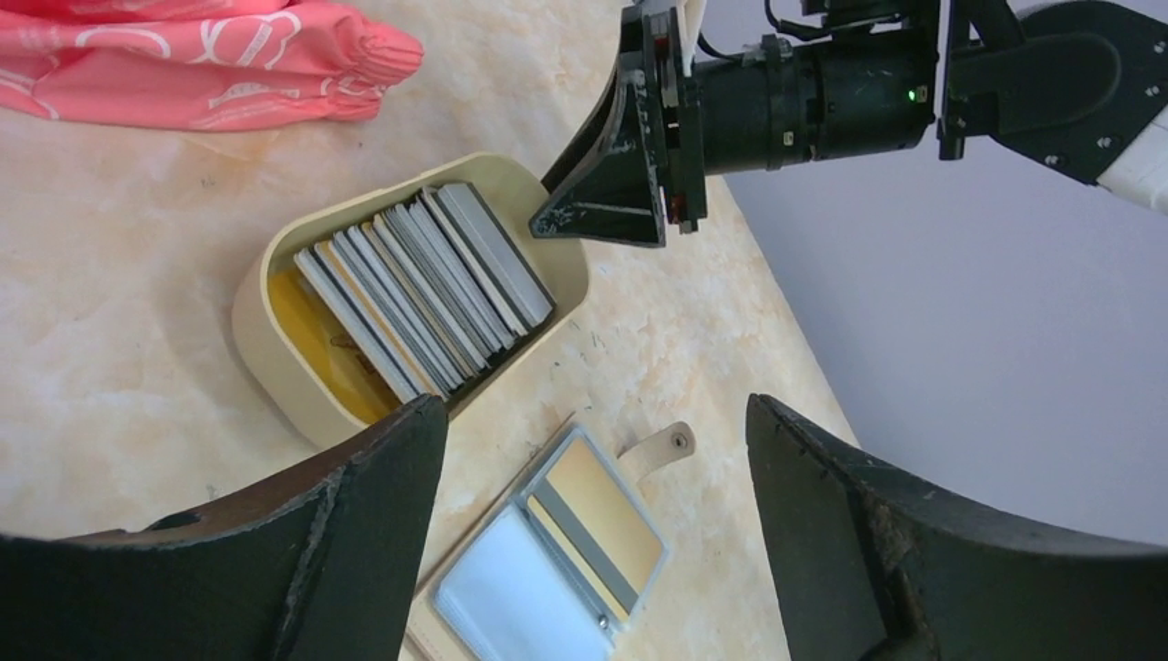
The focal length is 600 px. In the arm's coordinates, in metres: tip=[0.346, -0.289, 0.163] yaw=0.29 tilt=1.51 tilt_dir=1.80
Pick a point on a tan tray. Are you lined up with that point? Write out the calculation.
Tan tray: at (302, 382)
Going straight down, the gripper lands at: (347, 535)
Offset right in the image ≈ -0.043 m
Offset up in the image ≈ 0.039 m
Image right, in the arm's axes = (cos(yaw), sin(yaw)) = (cos(0.29), sin(0.29)) = (0.958, 0.286)
Image up, in the arm's axes = (-sin(yaw), cos(yaw)) = (-0.286, 0.958)
Move = offset right × image right + offset up × image up = -0.043 × (0.958, 0.286) + 0.039 × (-0.286, 0.958) = (-0.052, 0.025) m
New position = tip + move = (0.346, -0.289) + (-0.052, 0.025) = (0.294, -0.264) m
Length of the move = √((-0.052)² + 0.025²) = 0.058 m
Lined up (within 0.02 m)? 0.058 ≥ 0.02, so no
